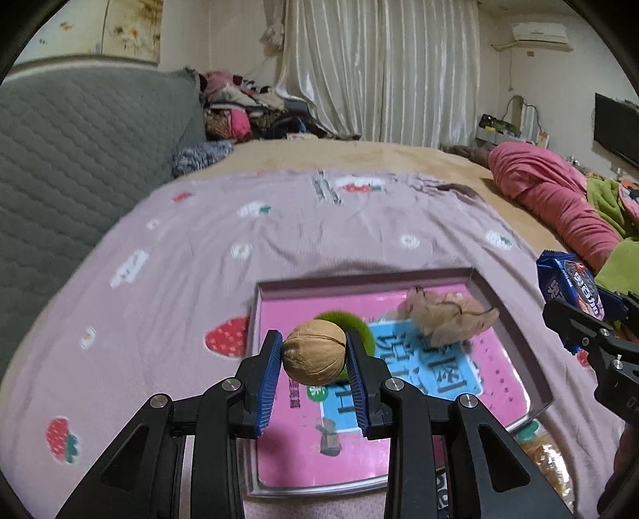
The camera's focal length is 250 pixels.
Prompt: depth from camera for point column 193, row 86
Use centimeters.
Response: About 102.0 centimeters.

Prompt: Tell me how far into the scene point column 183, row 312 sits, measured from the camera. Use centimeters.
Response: About 27.3 centimeters.

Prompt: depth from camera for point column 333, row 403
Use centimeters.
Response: About 20.1 centimeters.

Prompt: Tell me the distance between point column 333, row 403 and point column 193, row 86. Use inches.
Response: About 65.2 inches.

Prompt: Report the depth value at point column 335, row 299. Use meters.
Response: About 0.297 meters.

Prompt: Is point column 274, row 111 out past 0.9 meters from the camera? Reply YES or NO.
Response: YES.

